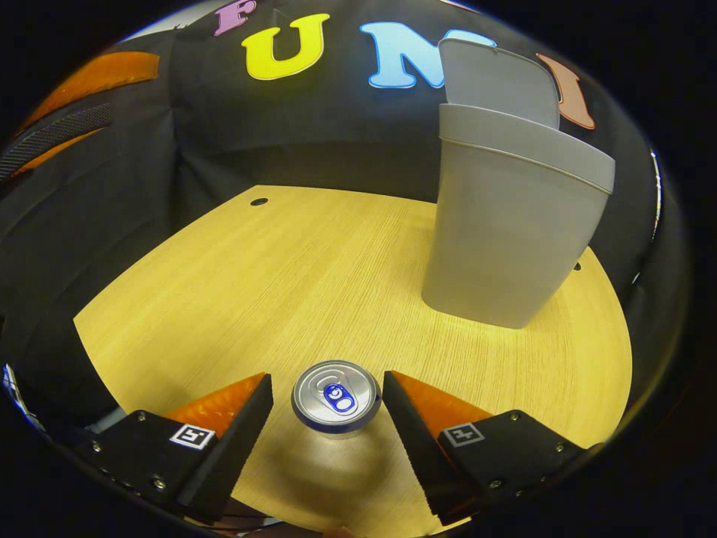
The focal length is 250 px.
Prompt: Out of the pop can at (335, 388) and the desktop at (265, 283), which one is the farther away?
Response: The desktop

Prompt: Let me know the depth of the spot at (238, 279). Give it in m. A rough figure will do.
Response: 0.37 metres

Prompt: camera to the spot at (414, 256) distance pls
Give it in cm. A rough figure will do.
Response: 43 centimetres

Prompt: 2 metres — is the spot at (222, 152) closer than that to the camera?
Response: Yes

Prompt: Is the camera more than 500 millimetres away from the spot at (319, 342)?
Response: No

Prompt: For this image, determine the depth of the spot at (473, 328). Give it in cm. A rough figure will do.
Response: 30 centimetres

